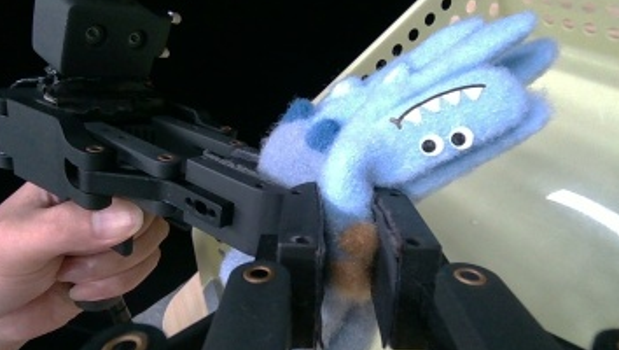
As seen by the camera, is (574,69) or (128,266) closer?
(128,266)

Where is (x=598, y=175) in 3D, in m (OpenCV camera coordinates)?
(0.161, 0.001, 0.212)

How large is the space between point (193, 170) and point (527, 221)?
0.634ft

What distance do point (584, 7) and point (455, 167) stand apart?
0.22 meters

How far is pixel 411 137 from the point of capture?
0.305 ft

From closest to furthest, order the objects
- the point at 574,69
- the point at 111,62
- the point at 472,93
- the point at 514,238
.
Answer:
the point at 472,93, the point at 111,62, the point at 514,238, the point at 574,69

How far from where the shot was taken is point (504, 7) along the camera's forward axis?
280 millimetres

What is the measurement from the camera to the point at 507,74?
0.09 meters

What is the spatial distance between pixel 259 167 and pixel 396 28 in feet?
0.55

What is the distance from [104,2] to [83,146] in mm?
67

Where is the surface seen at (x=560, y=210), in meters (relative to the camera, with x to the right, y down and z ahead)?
(0.141, 0.020, 0.214)

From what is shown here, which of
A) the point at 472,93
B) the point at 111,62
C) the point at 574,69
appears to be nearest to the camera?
the point at 472,93

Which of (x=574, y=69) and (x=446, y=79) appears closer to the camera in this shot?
(x=446, y=79)

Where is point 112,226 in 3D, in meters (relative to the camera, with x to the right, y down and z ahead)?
(-0.073, 0.019, 0.139)

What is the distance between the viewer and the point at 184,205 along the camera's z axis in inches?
4.93

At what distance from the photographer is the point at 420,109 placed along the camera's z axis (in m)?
0.09

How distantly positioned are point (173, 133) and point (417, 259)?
0.439ft

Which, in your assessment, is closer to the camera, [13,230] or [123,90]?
[13,230]

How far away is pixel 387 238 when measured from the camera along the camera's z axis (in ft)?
0.25

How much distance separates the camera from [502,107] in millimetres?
85

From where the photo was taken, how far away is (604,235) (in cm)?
19.5

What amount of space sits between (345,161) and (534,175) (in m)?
0.17

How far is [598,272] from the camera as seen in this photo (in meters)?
0.19
